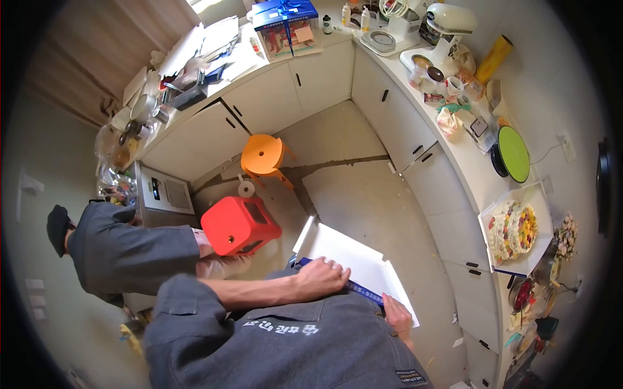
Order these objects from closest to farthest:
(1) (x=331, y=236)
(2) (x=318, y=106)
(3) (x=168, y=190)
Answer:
1. (1) (x=331, y=236)
2. (3) (x=168, y=190)
3. (2) (x=318, y=106)

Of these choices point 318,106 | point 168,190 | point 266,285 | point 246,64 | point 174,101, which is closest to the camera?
point 266,285

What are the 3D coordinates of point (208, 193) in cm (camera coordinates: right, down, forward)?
(-88.8, 4.0, 166.0)

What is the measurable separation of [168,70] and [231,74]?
51.5 centimetres

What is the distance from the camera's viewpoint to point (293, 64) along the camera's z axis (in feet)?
3.344

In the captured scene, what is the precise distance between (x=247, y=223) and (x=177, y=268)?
0.483 metres

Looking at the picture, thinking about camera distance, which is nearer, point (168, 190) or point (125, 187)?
point (125, 187)

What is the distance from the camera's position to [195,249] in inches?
31.89

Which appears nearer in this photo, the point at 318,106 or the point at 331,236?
the point at 331,236

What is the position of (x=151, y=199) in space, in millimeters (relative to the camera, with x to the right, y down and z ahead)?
(-1000, 65, 1002)

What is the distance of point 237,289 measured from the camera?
0.313m

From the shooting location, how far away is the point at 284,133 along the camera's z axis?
1680mm

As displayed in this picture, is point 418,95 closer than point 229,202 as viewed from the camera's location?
Yes

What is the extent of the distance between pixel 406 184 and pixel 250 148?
1.206m

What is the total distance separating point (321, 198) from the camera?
1.538 m

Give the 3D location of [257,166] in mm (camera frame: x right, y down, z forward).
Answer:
(-290, -133, 1154)

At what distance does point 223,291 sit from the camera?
0.300 meters

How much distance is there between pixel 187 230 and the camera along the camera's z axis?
887 millimetres

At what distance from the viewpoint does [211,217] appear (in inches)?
42.97

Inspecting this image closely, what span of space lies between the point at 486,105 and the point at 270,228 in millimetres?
1586

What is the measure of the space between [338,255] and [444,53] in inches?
44.84

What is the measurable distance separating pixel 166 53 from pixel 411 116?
1.741 m

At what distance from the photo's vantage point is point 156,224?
100.2 cm
